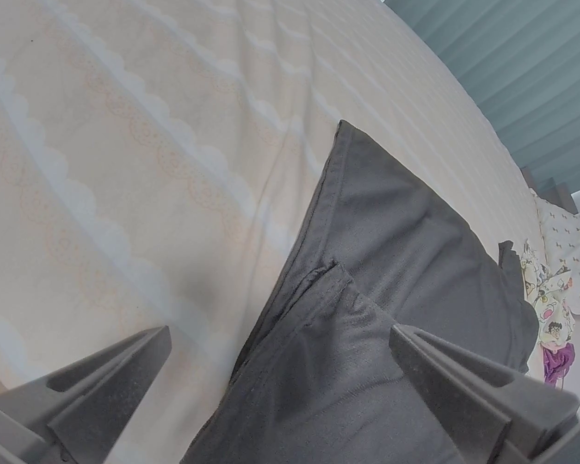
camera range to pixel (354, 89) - 10.8 inches
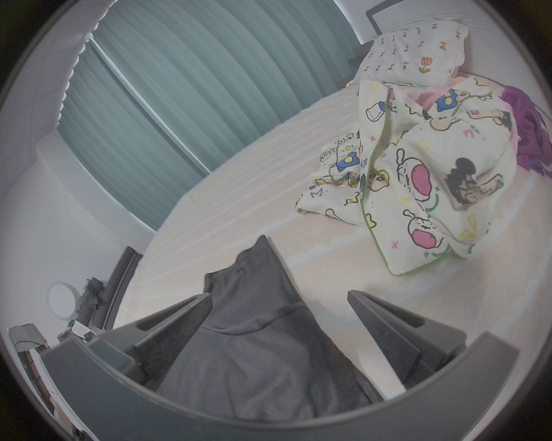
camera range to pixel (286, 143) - 19.8 inches
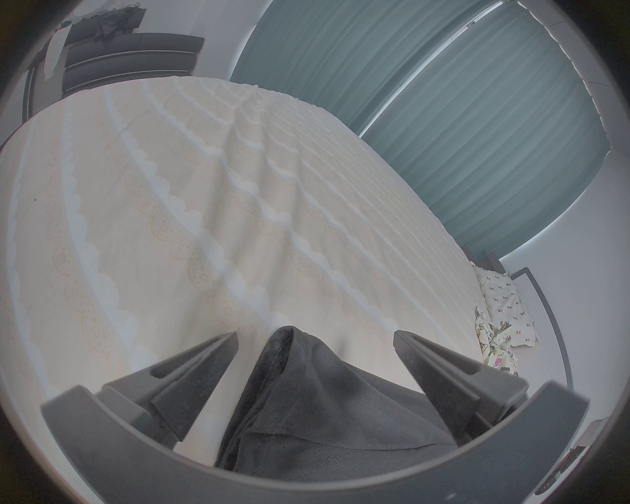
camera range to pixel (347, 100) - 42.7 inches
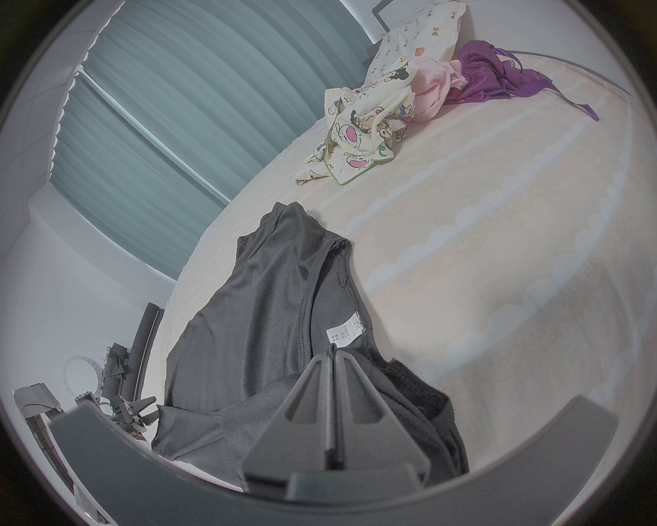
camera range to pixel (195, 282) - 22.5 inches
